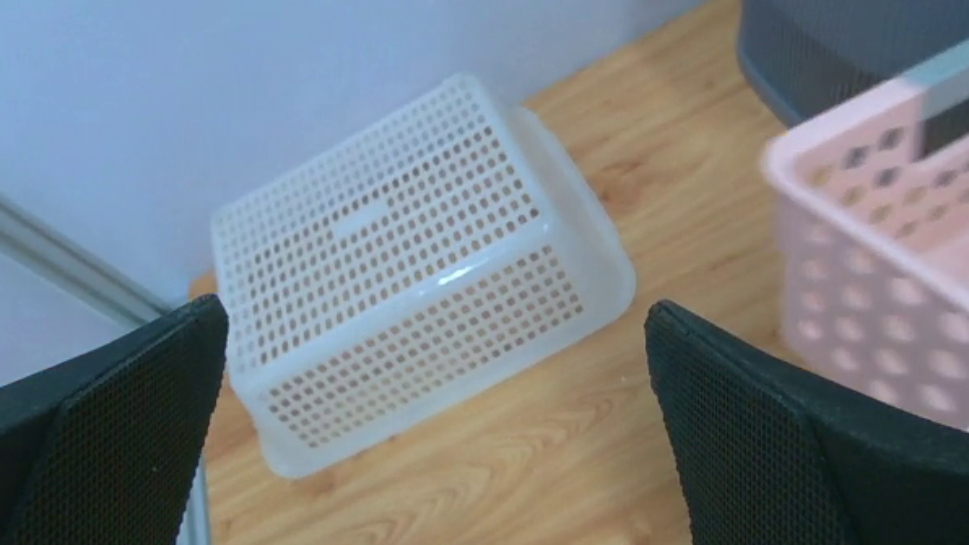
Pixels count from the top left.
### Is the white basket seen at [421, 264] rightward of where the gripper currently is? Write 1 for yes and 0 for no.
0

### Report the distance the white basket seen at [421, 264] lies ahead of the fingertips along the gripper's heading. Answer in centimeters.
22.7

